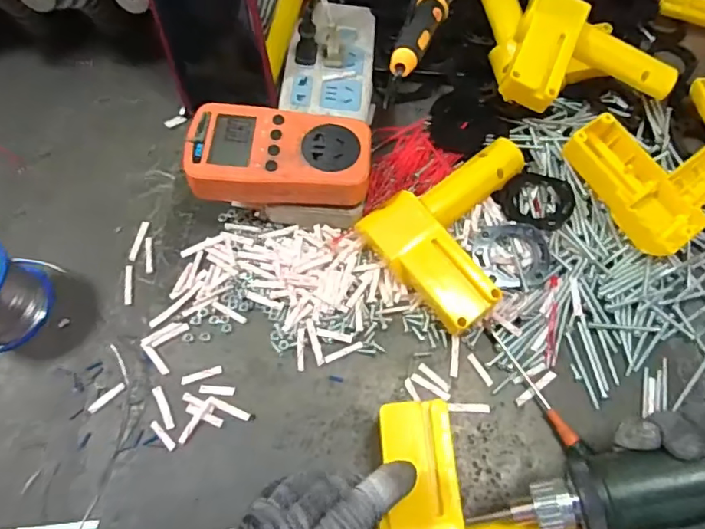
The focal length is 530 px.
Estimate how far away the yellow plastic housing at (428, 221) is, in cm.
41.2
